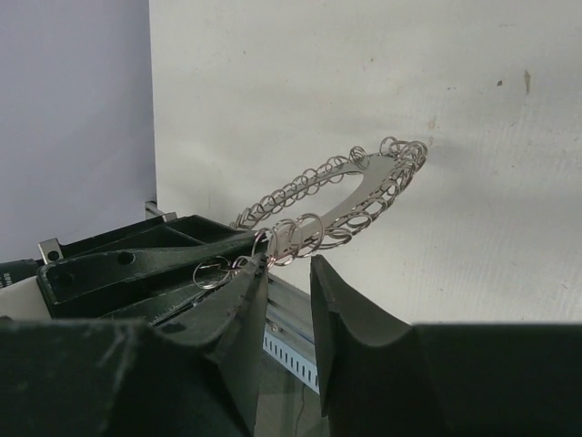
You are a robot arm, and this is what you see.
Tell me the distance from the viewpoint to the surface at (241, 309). Roughly 8.8 centimetres.
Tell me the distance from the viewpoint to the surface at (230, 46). Roughly 45.5 centimetres.
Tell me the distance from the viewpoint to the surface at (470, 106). Roughly 25.6 centimetres.
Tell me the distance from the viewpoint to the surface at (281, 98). Roughly 40.1 centimetres.
